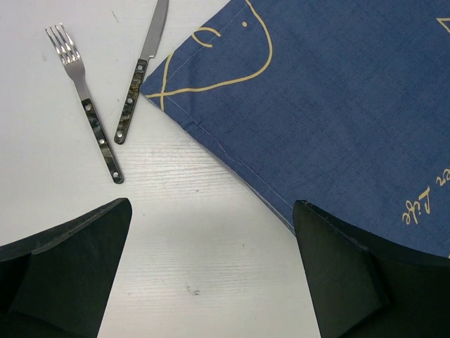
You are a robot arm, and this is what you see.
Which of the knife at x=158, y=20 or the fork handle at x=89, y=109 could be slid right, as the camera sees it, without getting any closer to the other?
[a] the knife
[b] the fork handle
[a]
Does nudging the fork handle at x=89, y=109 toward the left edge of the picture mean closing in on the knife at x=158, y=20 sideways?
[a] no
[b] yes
[a]
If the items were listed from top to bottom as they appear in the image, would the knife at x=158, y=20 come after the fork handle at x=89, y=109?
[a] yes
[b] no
[b]
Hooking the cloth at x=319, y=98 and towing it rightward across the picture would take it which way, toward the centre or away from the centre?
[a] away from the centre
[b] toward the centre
[a]
